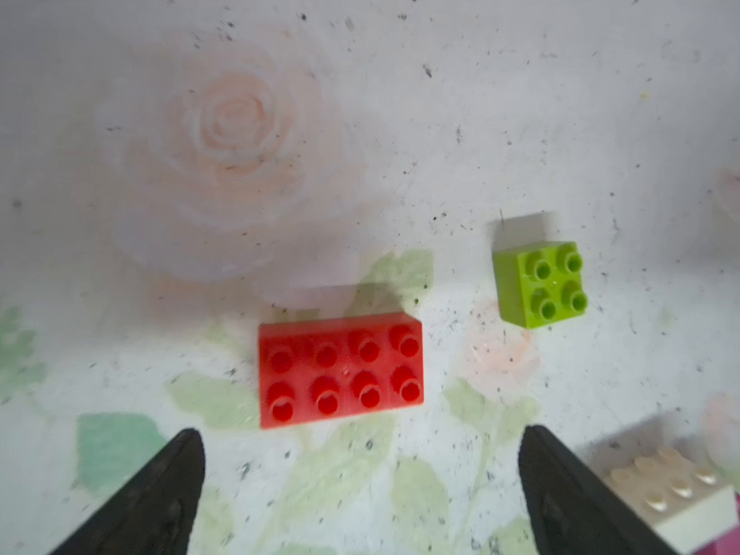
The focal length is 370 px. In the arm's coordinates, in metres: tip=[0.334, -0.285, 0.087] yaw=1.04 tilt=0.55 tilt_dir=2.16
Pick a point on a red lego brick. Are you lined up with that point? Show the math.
Red lego brick: pixel (342, 367)
Going straight down, the gripper lands at: (335, 385)
Error right in the picture ≈ 0.004 m
Error up in the picture ≈ 0.006 m
Picture right, in the arm's axes = (cos(yaw), sin(yaw)) = (cos(1.04), sin(1.04)) = (0.506, 0.862)
Picture up, in the arm's axes = (-sin(yaw), cos(yaw)) = (-0.862, 0.506)
Move = error right × picture right + error up × picture up = 0.004 × (0.506, 0.862) + 0.006 × (-0.862, 0.506) = (-0.003, 0.006) m
Goal = tip + move = (0.334, -0.285) + (-0.003, 0.006) = (0.331, -0.279) m
Length of the move = √((-0.003)² + 0.006²) = 0.007 m
Lined up (within 0.02 m)? 0.007 < 0.02, so yes
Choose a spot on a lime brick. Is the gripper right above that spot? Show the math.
Lime brick: pixel (542, 297)
Going straight down, the gripper lands at: (335, 385)
Error right in the picture ≈ 0.092 m
Error up in the picture ≈ 0.027 m
Picture right, in the arm's axes = (cos(yaw), sin(yaw)) = (cos(1.04), sin(1.04)) = (0.506, 0.862)
Picture up, in the arm's axes = (-sin(yaw), cos(yaw)) = (-0.862, 0.506)
Move = error right × picture right + error up × picture up = 0.092 × (0.506, 0.862) + 0.027 × (-0.862, 0.506) = (0.023, 0.093) m
Goal = tip + move = (0.334, -0.285) + (0.023, 0.093) = (0.357, -0.192) m
Length of the move = √(0.023² + 0.093²) = 0.096 m
Lined up (within 0.02 m)? 0.096 ≥ 0.02, so no
